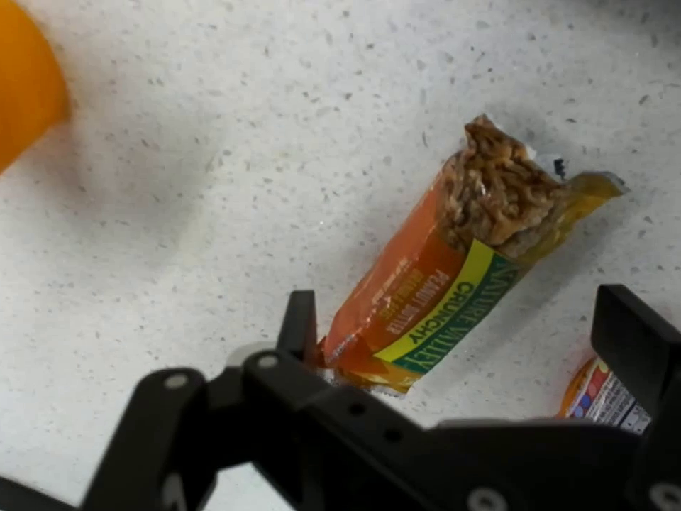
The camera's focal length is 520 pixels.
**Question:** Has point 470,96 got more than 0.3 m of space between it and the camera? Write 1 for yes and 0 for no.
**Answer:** 0

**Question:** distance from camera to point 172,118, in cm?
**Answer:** 18.0 cm

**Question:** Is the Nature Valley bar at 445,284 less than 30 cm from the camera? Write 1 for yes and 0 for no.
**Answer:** 1

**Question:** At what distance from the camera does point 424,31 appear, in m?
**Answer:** 0.149 m

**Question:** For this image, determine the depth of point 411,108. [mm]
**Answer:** 164 mm

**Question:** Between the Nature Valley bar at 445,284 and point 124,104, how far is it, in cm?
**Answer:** 12.5 cm

